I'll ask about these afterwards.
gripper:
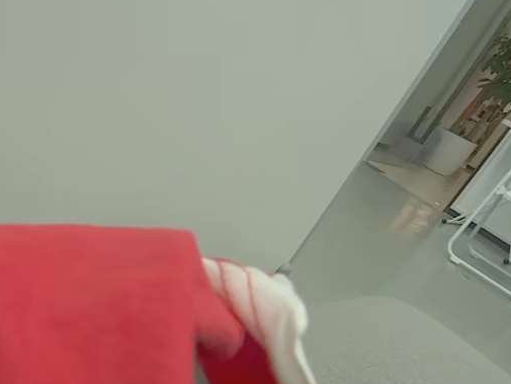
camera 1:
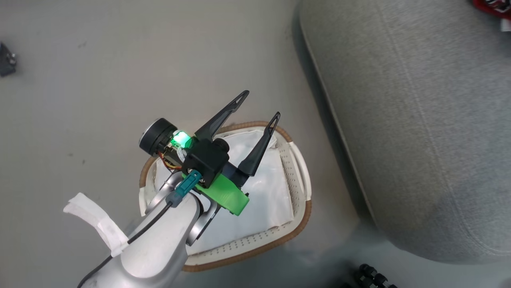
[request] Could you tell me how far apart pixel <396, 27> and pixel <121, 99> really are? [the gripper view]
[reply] Approximately 450mm.
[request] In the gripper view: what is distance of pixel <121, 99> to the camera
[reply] Approximately 538mm.
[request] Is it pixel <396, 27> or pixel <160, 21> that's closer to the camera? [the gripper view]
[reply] Pixel <160, 21>.
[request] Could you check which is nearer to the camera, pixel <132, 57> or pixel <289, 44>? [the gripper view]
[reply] Pixel <132, 57>.
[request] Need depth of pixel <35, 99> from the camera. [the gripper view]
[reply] Approximately 461mm.
